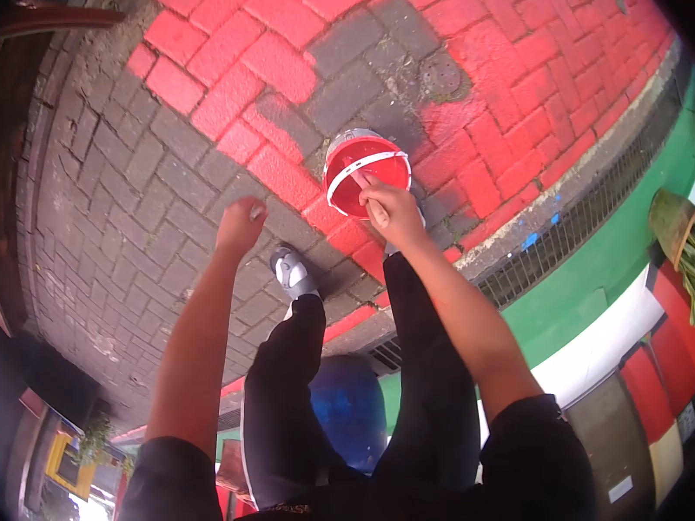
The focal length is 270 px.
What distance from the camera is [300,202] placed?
740 mm

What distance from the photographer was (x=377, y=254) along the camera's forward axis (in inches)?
34.55

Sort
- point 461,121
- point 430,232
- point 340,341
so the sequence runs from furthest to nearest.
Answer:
point 340,341
point 430,232
point 461,121

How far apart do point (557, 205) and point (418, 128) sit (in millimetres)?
667

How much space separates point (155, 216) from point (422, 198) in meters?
0.854

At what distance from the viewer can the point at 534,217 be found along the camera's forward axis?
2.723 ft

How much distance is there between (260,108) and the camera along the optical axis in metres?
0.552

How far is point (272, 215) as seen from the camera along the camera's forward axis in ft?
2.477

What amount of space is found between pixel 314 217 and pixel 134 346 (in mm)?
1352

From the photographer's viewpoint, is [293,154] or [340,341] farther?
[340,341]

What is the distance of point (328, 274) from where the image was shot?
2.962 feet

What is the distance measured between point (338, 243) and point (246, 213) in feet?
1.371

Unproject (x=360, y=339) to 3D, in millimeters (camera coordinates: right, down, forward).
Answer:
(59, 339, 1118)

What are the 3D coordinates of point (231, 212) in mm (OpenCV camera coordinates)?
(-199, -84, 427)

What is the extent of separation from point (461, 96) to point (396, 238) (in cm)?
51.2

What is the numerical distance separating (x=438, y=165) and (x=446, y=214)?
0.170 meters

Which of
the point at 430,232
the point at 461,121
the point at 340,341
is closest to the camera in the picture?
the point at 461,121

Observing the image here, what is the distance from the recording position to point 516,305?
3.584 ft

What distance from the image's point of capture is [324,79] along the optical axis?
53.4 cm

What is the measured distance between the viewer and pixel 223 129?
0.574m

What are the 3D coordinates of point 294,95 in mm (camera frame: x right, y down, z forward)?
(-122, -398, 548)

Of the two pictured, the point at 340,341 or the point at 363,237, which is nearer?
the point at 363,237

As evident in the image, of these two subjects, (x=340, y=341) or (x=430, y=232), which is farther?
(x=340, y=341)
